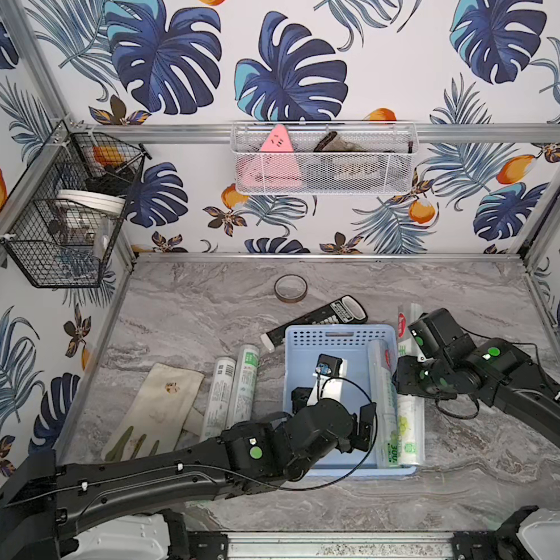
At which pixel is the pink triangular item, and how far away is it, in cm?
(276, 167), 88.6 cm
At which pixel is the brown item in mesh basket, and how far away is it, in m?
(332, 142), 0.919 m
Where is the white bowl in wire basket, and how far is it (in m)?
(71, 205), 0.794 m
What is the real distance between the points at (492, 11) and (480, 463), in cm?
88.1
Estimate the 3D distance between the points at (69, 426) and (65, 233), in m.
0.441
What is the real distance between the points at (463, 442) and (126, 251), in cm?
101.6
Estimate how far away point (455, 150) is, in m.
1.020
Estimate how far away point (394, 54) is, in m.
0.848
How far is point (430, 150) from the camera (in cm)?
102.1
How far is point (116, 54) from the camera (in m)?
0.842
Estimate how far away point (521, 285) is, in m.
1.177
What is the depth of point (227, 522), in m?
0.800
